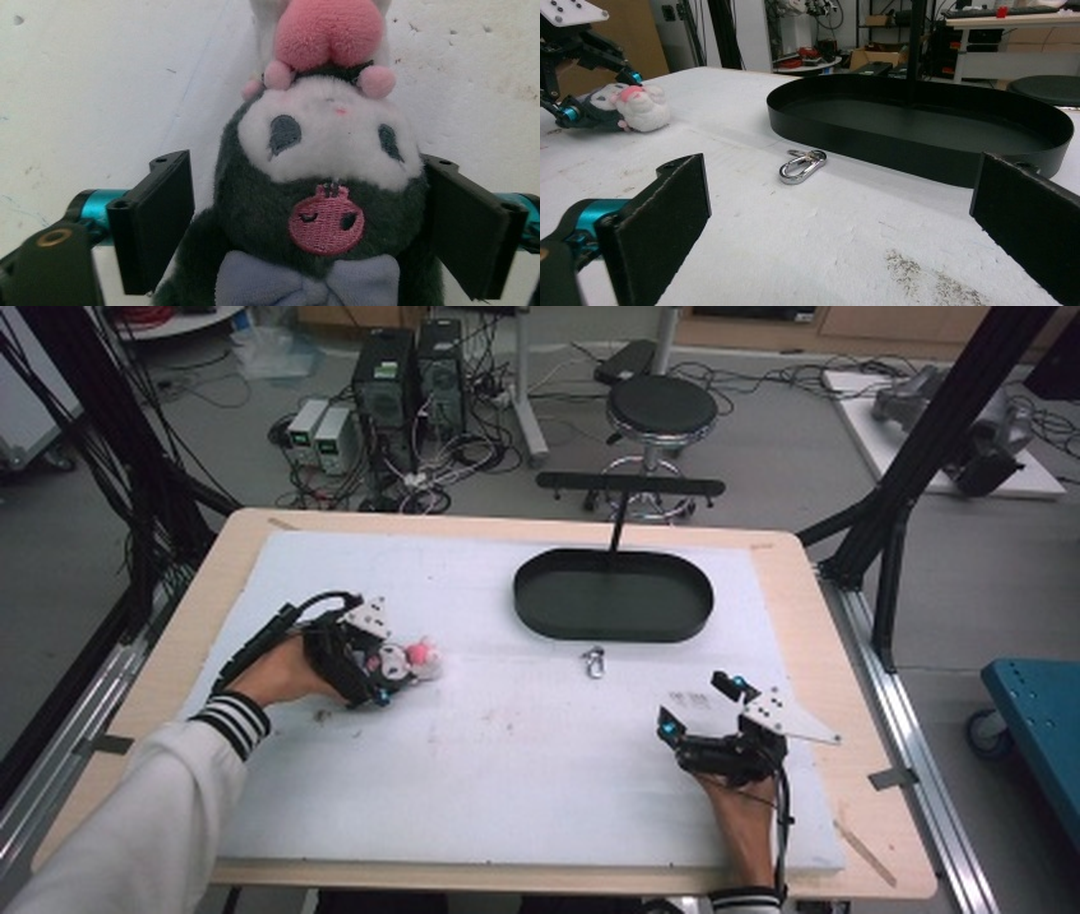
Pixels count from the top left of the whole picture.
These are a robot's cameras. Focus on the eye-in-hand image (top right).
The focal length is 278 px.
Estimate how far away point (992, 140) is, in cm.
25.5
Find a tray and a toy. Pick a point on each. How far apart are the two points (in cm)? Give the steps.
Tray: at (922, 166), depth ~ 21.3 cm
Toy: at (636, 106), depth ~ 31.7 cm
Gap across the image ~ 29.4 cm
Depth gap = 31.7 - 21.3 = 10.4 cm
Straight-line distance = sqrt(gap across the image**2 + depth gap**2) = sqrt(29.4**2 + 10.4**2) = 31.2 cm
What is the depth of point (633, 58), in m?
1.726
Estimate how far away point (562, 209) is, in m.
0.218
